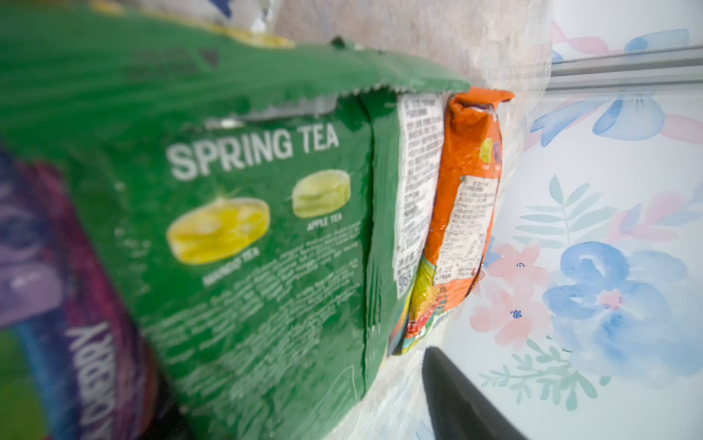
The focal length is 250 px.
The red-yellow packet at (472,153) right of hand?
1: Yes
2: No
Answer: 1
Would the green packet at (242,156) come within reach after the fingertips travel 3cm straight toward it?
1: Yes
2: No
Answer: 2
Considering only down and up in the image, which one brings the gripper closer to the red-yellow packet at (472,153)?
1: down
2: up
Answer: 2
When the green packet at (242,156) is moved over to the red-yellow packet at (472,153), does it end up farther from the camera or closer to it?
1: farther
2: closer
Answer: 1
